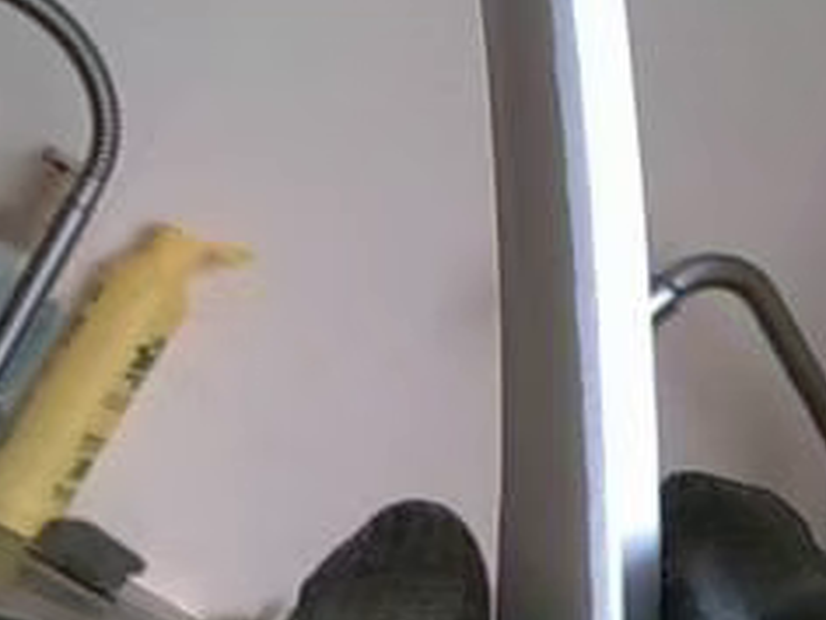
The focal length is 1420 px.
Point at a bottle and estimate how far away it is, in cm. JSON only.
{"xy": [127, 324], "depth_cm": 74.1}
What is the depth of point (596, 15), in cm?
9.2
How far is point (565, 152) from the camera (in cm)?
8.8
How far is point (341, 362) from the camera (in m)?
0.800
